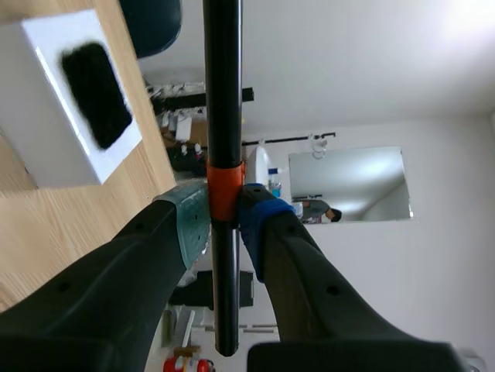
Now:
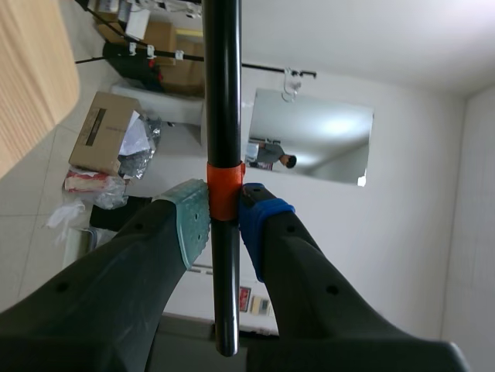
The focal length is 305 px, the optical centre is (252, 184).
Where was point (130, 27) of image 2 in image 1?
[178, 133]
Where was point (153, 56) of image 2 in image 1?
[200, 151]
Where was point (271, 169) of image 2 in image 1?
[319, 222]
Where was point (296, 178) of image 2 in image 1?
[344, 225]
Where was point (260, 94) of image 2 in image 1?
[292, 158]
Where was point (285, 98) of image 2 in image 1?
[315, 156]
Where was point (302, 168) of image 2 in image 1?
[350, 216]
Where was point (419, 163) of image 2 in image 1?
[462, 184]
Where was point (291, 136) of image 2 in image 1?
[332, 188]
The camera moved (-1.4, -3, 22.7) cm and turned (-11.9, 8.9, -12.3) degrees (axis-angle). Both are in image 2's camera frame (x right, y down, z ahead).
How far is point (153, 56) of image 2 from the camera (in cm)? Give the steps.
In image 1: (200, 151)
Lens distortion: small
Corrected for the turn = (200, 151) rotated by (11.9, -8.9, 12.3) degrees = (162, 65)
Disparity in x = 162 − 153 = 9 px, too small to triangulate
Estimated depth ≈ 153.2 cm
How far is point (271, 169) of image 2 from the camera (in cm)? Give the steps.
In image 1: (319, 222)
Lens distortion: small
Corrected for the turn = (319, 222) rotated by (11.9, -8.9, 12.3) degrees = (268, 167)
Disparity in x = 268 − 271 = -3 px, too small to triangulate
Estimated depth ≈ 230.0 cm
